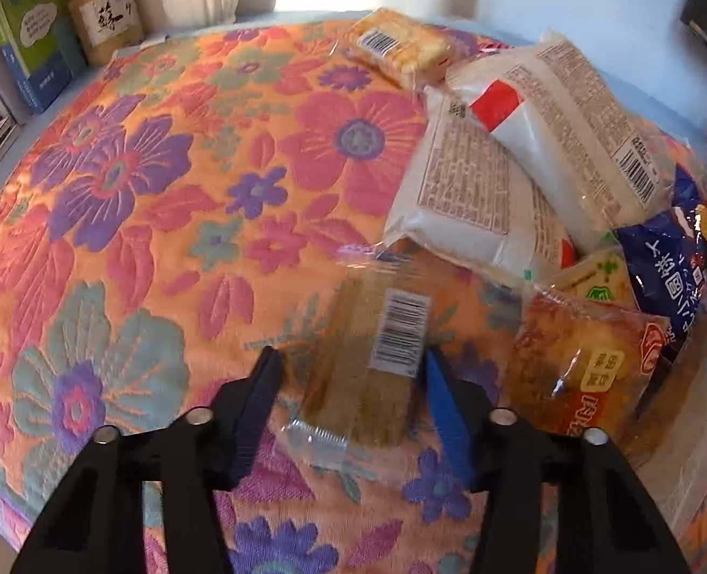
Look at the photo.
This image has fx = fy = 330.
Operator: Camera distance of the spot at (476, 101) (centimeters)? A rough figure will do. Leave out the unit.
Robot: 13
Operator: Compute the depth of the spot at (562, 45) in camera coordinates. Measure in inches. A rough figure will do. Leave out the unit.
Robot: 5
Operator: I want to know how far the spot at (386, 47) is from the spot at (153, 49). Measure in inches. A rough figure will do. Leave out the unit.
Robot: 11
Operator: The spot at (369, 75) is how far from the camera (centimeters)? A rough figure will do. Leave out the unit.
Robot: 22
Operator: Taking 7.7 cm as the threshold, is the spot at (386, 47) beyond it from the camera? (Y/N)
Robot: Y.
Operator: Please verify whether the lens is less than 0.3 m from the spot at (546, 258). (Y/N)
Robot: Y.
